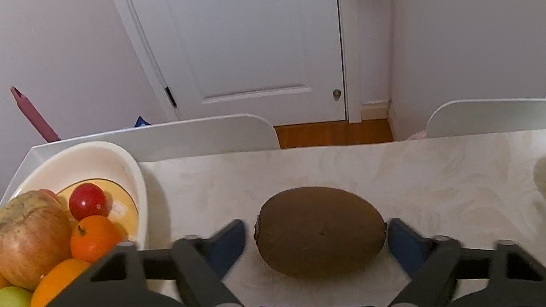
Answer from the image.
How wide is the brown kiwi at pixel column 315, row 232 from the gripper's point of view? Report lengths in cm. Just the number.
4.4
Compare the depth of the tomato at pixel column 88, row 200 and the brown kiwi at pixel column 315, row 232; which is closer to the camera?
brown kiwi
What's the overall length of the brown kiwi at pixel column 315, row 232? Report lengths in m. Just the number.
0.062
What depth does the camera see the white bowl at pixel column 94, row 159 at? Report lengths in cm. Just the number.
19.4
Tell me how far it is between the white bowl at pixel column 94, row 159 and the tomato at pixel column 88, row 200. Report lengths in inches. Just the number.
1.8
